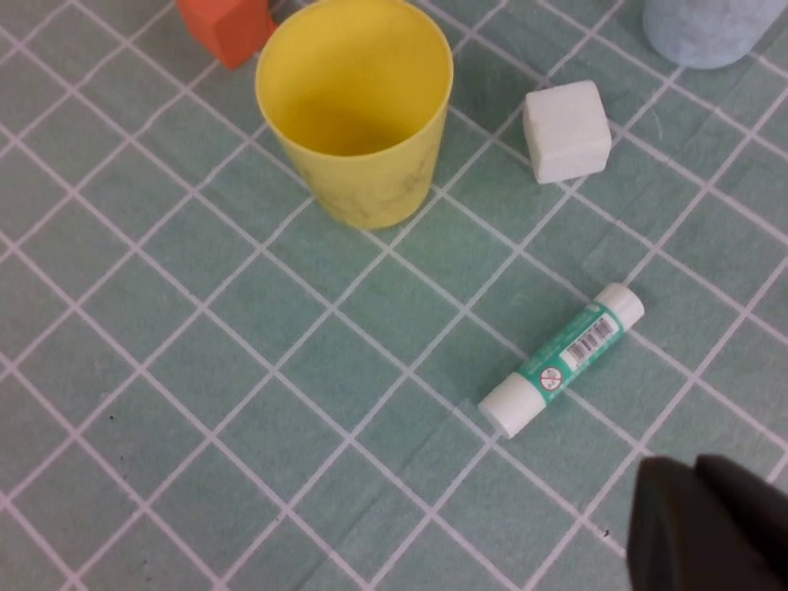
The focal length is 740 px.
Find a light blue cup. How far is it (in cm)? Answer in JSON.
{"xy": [698, 33], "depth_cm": 35.6}
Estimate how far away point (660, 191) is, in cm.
36.4
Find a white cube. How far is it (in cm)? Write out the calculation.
Pixel: (564, 122)
Edges: (556, 87), (577, 176)
Size in pixels = sqrt((577 - 556)**2 + (176 - 87)**2) = 91 px
Actual size ~ 4.3 cm
Depth = focal length * actual size / size in pixels = 740 * 4.3 / 91 = 35.0 cm
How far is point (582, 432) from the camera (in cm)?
32.7
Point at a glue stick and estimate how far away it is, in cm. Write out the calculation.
Pixel: (521, 397)
Edges: (493, 423), (632, 292)
Size in pixels = sqrt((632 - 493)**2 + (423 - 292)**2) = 191 px
Actual size ~ 8.5 cm
Depth = focal length * actual size / size in pixels = 740 * 8.5 / 191 = 32.9 cm
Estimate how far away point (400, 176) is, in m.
0.307
